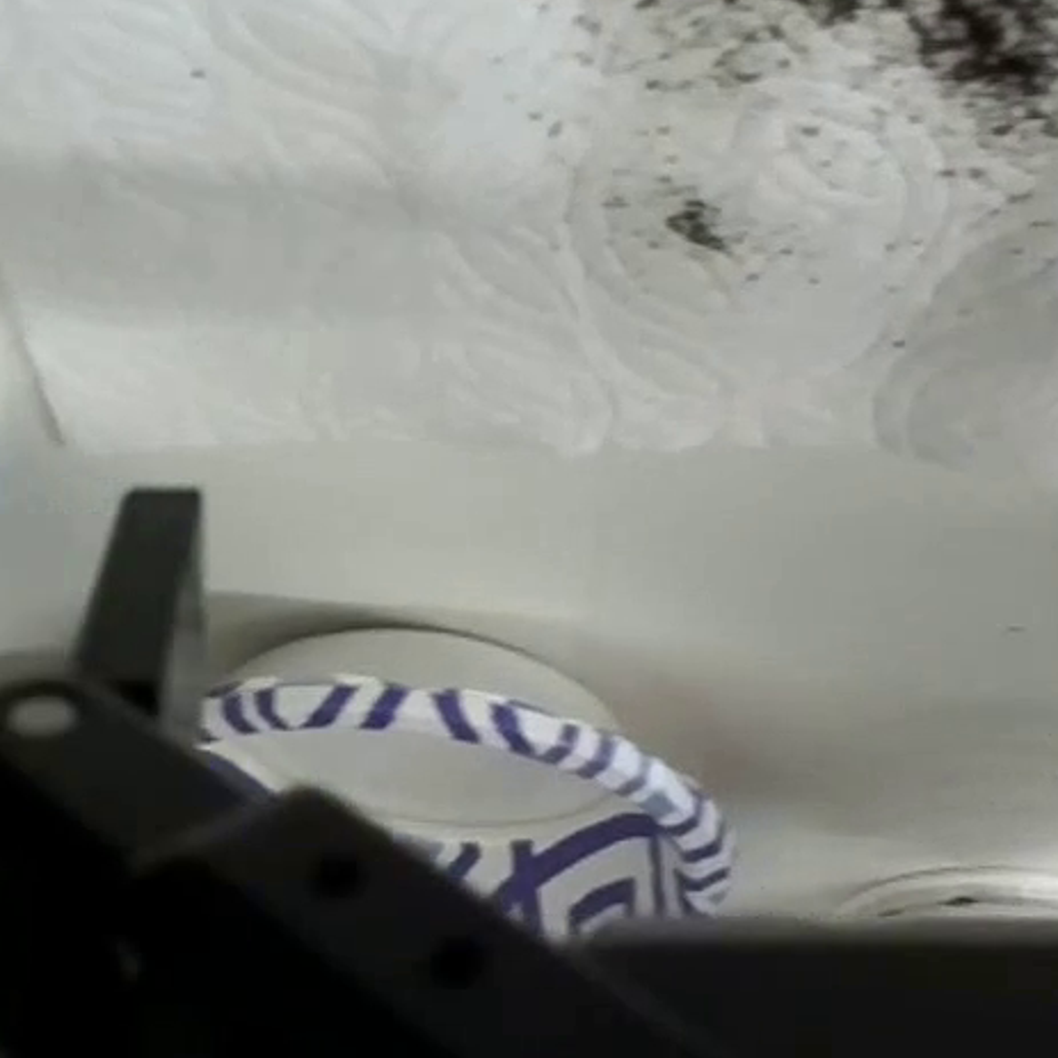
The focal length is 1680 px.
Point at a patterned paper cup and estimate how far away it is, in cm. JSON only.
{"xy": [417, 720], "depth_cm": 34.0}
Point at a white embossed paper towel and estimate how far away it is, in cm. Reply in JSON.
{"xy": [974, 17], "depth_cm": 23.5}
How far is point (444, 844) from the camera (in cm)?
44.9
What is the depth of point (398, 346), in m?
0.306
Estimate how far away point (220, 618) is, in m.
0.392
